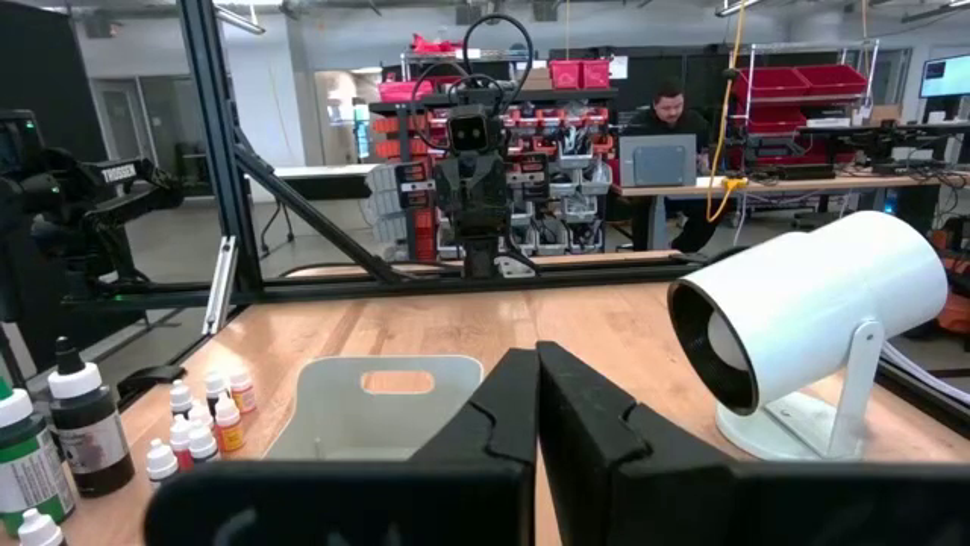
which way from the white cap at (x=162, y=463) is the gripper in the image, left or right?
Right
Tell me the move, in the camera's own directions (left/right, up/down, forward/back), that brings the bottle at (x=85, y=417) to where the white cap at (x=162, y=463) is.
54 millimetres right; 32 millimetres down; 0 millimetres back
